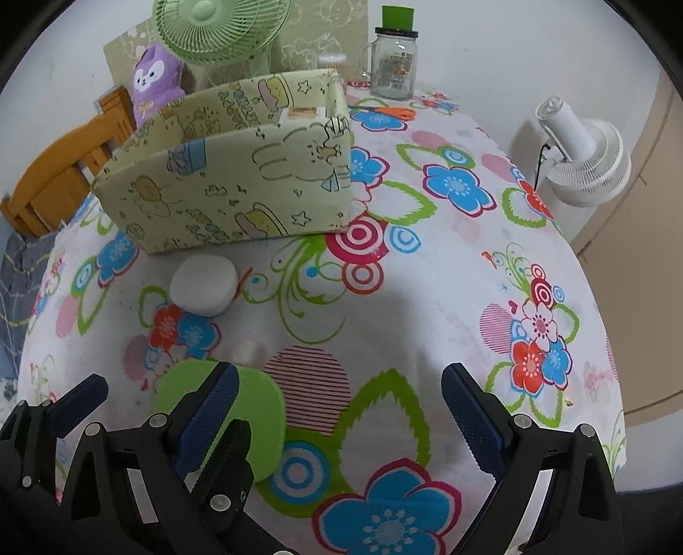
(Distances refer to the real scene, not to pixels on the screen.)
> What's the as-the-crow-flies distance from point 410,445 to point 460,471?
3.8 cm
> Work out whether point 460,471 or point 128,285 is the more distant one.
point 128,285
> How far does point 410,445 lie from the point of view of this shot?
12.8 cm
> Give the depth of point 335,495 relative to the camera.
11.5 cm
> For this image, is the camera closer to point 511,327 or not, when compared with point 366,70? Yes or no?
yes
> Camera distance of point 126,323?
16.8 cm
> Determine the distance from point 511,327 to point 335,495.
16.1 cm
